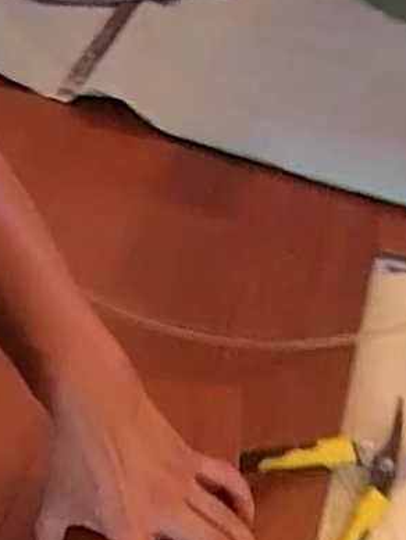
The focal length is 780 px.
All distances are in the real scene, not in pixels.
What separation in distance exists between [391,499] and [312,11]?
0.81 meters

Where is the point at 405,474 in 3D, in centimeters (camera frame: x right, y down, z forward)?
(18.0, 18.3, 69.1)

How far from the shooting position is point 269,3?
124.1 centimetres

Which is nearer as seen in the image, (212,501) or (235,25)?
(212,501)

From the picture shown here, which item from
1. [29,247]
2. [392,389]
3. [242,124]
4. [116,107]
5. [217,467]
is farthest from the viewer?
[242,124]

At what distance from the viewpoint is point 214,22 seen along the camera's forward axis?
1.25m

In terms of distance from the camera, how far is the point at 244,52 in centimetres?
126.2

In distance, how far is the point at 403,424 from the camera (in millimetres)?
709

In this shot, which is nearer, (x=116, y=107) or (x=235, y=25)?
(x=116, y=107)

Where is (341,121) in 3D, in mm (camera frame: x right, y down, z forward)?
(206, -220, 1184)

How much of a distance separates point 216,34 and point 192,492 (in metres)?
0.89

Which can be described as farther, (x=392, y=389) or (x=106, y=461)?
(x=392, y=389)

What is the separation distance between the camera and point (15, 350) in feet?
1.63

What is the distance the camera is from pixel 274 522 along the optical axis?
627 millimetres

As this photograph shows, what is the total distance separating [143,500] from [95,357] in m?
0.10

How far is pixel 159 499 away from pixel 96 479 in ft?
0.15

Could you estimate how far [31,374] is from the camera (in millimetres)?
500

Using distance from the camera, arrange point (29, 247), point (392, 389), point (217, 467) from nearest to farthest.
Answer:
1. point (29, 247)
2. point (217, 467)
3. point (392, 389)

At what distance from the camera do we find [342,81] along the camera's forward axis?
4.001ft

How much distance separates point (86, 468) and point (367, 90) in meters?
0.85

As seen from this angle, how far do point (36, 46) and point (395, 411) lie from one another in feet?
2.29

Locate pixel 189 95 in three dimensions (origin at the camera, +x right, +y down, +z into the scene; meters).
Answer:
(-0.022, -0.289, 1.315)

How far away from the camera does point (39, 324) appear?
0.49m
